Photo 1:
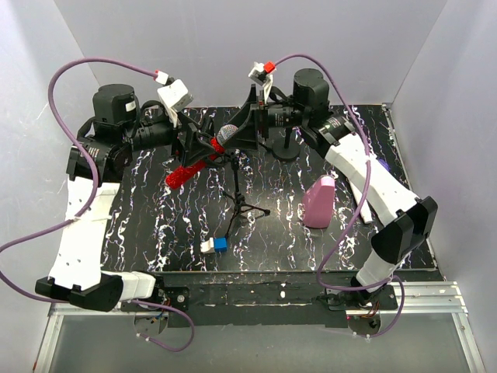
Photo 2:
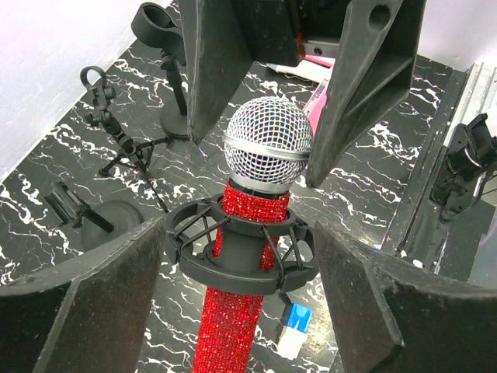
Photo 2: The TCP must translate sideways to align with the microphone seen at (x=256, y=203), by 0.01 m right.
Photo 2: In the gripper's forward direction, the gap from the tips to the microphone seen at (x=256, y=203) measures 0.02 m.
